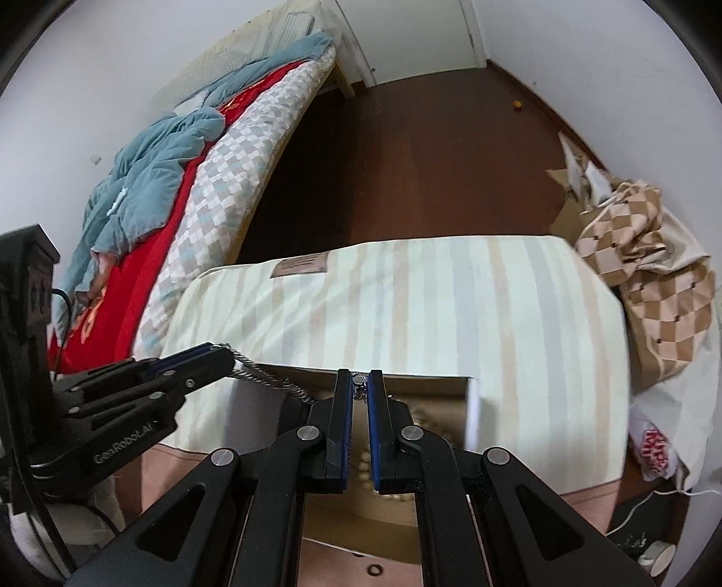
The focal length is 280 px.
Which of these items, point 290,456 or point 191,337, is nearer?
point 290,456

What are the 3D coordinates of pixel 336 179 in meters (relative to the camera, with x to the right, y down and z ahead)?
(-0.099, -0.555, 1.127)

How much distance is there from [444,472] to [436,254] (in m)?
0.234

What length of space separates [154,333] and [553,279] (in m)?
0.545

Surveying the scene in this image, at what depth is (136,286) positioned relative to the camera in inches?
15.79

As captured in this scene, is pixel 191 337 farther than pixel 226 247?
No

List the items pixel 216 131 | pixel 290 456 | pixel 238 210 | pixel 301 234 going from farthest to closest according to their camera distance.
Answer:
pixel 301 234 → pixel 216 131 → pixel 238 210 → pixel 290 456

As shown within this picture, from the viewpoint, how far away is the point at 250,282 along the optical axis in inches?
13.80

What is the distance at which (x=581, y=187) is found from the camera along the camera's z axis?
462 millimetres

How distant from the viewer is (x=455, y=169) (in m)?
0.922

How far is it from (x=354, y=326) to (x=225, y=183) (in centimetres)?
49.1

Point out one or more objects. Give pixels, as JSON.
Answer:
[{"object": "small ring", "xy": [374, 570]}, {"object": "pink cloth", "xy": [599, 505]}, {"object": "checked bag", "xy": [654, 289]}, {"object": "chain", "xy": [270, 384]}]

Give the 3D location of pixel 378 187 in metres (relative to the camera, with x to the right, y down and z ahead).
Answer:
(0.077, -0.464, 1.012)

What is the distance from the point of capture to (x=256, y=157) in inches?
22.83

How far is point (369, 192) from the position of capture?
3.333ft

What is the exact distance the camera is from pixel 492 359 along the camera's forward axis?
0.677 ft

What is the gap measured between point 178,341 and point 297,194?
1.000m

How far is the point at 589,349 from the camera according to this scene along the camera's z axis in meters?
0.170
